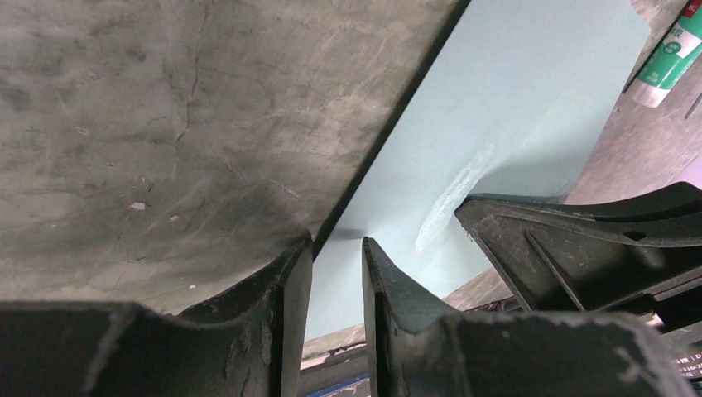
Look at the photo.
Q1. I need to know which of the spot at (417, 197) and the spot at (411, 127) is farther from the camera.
A1. The spot at (417, 197).

Q2. distance the green-and-white glue stick seen at (672, 54) and the spot at (276, 255)
Report lengths in millimetres.
A2. 249 millimetres.

Q3. What's the camera's distance to the spot at (276, 255), in millimetres?
A3. 146 millimetres.

Q4. In the actual world, the spot at (367, 48) is how far from the spot at (435, 248), in millimetres?
A4. 142 millimetres.

Q5. Depth estimate for the green-and-white glue stick seen at (672, 54), please. Report lengths in millimetres.
A5. 205 millimetres.

Q6. Distance, the spot at (417, 197) to the spot at (413, 248), in millimetres?
A6. 42 millimetres.

Q7. Let me know the depth of the spot at (413, 248). Report lengths in millimetres.
A7. 201 millimetres.

Q8. What's nearer the camera in this picture, the spot at (372, 92) or the spot at (435, 248)?
A8. The spot at (372, 92).

